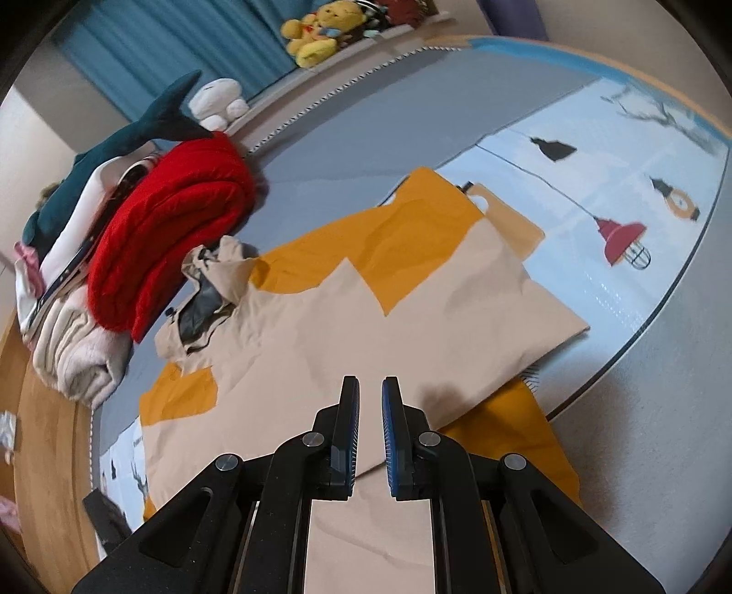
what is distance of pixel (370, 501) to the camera 7.5in
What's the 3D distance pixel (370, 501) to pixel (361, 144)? 22.1in
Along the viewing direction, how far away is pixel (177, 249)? 21.0in
